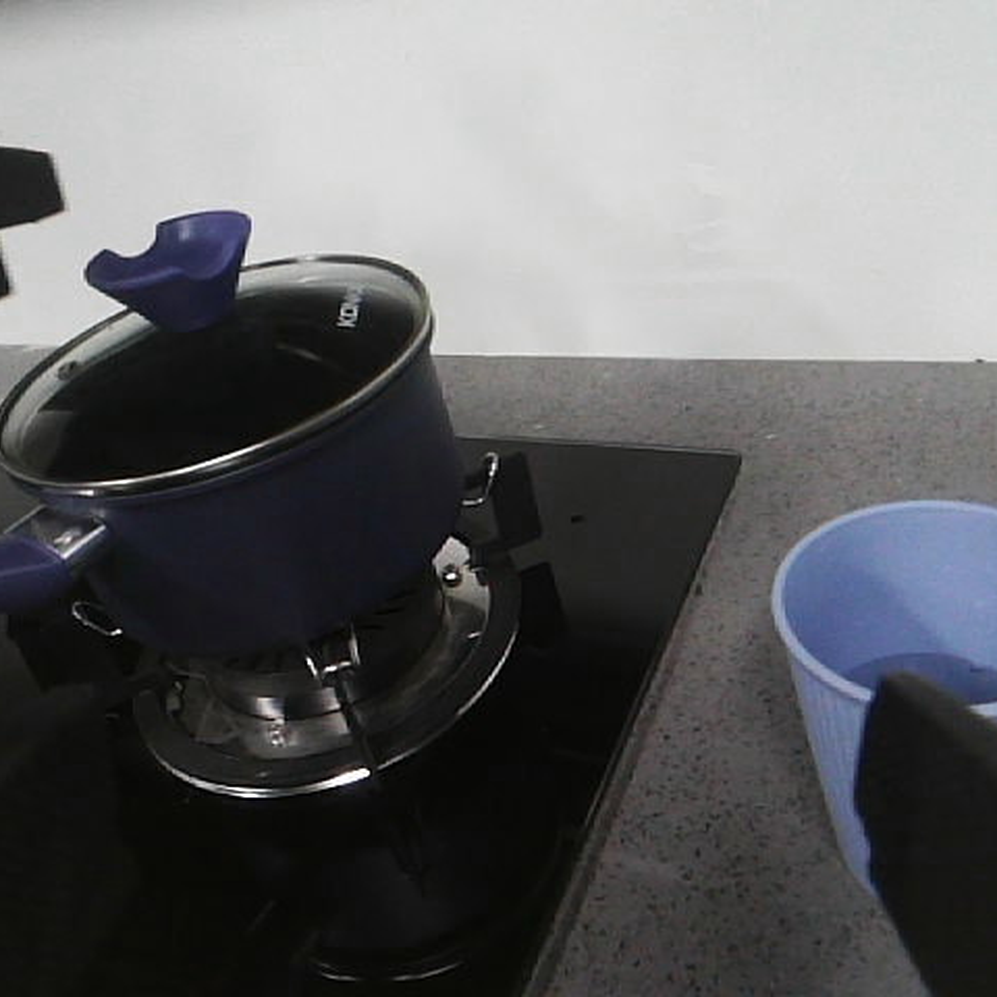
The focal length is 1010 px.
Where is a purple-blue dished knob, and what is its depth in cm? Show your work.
Pixel: (181, 285)
Edges: (104, 293), (241, 259)
Apparent size = √((241 − 104)² + (293 − 259)²) = 141 px
Real size ≈ 4.9 cm
Depth = focal length × real size / apparent size = 1010 × 4.9 / 141 = 35.1 cm
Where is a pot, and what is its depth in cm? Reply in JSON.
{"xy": [231, 451], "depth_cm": 32.5}
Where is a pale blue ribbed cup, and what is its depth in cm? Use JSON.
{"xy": [941, 582], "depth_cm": 30.9}
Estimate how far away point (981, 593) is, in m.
0.30
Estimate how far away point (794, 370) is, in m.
0.57
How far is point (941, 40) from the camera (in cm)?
47.8
